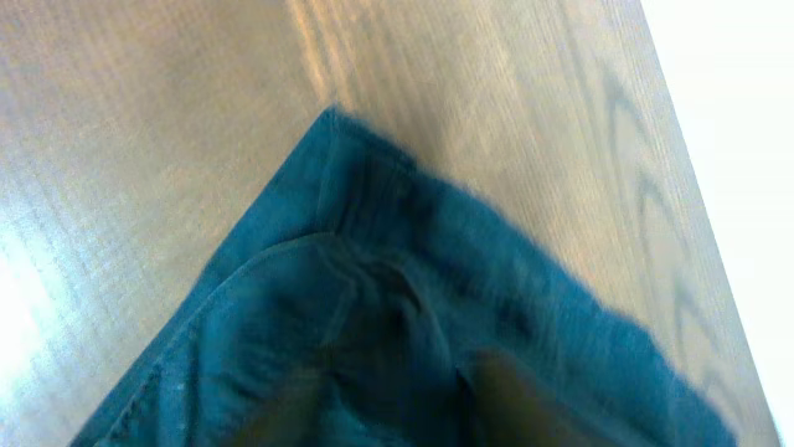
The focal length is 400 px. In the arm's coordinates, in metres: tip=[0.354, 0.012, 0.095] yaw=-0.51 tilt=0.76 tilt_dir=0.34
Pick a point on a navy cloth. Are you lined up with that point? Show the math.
Navy cloth: at (370, 279)
Spot straight below the gripper: (272, 313)
Offset right in the image ≈ 0.050 m
Offset up in the image ≈ 0.014 m
Image right, in the arm's axes = (cos(yaw), sin(yaw)) = (cos(-0.51), sin(-0.51)) = (0.873, -0.488)
Image up, in the arm's axes = (-sin(yaw), cos(yaw)) = (0.488, 0.873)
Move = offset right × image right + offset up × image up = 0.050 × (0.873, -0.488) + 0.014 × (0.488, 0.873) = (0.050, -0.012) m
New position = tip + move = (0.354, 0.012) + (0.050, -0.012) = (0.404, 0.000) m
Length of the move = √(0.050² + (-0.012)²) = 0.051 m
Lined up (within 0.02 m)? 0.051 ≥ 0.02, so no
